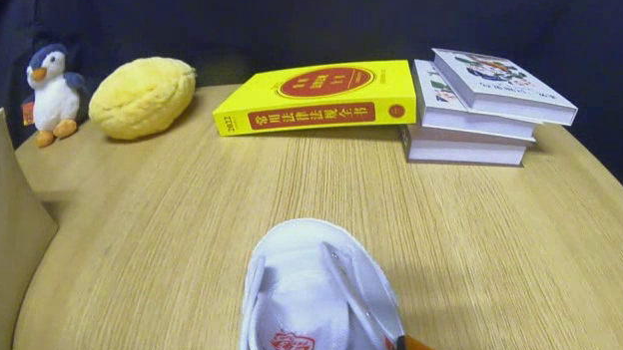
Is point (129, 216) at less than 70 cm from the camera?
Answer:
yes
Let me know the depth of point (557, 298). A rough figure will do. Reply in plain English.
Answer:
Measured from the camera, point (557, 298) is 19 cm away.
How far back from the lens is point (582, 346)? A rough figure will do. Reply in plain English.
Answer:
Along the camera's viewing axis, point (582, 346) is 14 cm out.
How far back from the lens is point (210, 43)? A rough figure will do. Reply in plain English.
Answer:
In this image, the depth of point (210, 43) is roughly 67 cm.
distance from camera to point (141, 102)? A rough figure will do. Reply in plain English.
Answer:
From where the picture was taken, point (141, 102) is about 41 cm away.
